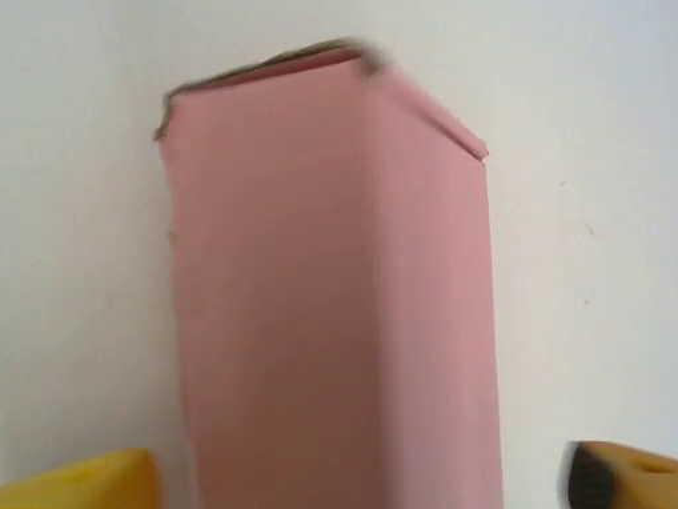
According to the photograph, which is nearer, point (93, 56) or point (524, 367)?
point (93, 56)

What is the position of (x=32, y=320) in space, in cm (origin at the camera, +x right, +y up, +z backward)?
(-6.7, -1.4, -11.5)

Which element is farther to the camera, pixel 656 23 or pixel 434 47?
pixel 656 23

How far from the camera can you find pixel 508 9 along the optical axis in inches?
9.33

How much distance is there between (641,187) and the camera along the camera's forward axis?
33.1 cm

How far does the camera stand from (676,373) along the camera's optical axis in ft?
1.20

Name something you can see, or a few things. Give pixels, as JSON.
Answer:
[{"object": "paper box", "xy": [335, 357]}]

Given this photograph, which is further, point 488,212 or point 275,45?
point 488,212

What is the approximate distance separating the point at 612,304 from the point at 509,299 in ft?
0.36

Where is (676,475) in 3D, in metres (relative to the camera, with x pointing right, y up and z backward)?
(0.051, -0.033, -0.074)

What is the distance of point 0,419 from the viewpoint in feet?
0.36

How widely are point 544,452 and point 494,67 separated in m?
0.18

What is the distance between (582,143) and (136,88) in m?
0.24

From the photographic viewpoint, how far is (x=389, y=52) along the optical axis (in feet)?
0.61

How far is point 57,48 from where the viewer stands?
121mm

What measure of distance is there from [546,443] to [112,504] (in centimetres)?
22.4

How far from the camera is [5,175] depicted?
0.11 meters

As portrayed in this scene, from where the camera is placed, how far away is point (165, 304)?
0.13 meters
